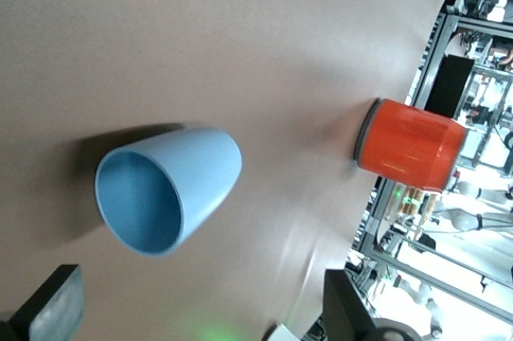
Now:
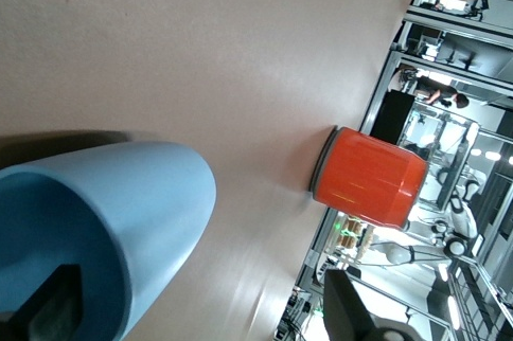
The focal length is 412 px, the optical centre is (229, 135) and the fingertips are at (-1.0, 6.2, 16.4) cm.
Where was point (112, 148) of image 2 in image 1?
[172, 135]
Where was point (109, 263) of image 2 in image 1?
[172, 207]
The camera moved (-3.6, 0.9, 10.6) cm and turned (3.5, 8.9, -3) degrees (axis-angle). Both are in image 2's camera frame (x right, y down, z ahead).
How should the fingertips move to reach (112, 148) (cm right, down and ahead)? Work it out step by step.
Match in image 1: (172, 135)
Lens distortion: small
With the camera's turn undone = (172, 135) rotated by (-3.5, -8.9, 3) degrees = (104, 156)
Parallax in x = 104 - 112 = -8 px, too small to triangulate
Depth by eye ~ 18.5 cm
Right of the camera = (x - centre x) * depth / focal length = (112 - 229) * 18.5 / 412 = -5.3 cm
Down from the camera = (y - centre y) * depth / focal length = (148 - 135) * 18.5 / 412 = 0.6 cm
From the fingertips = (right, down, depth) - fingertips = (-5.3, 0.6, 18.5) - (-1.0, 6.2, 16.4) = (-4.3, -5.6, 2.1) cm
Between the fingers? no
